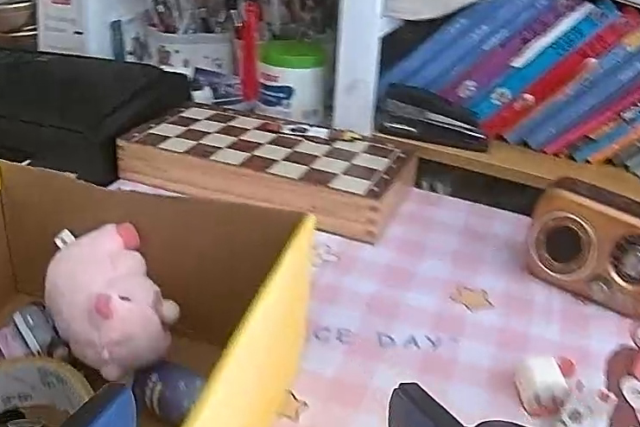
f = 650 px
open gripper how much for the pink plush pig at (102, 297)?
About 64 mm
Give me the range from the camera to the pink plush pig at (102, 297).
About 358 mm
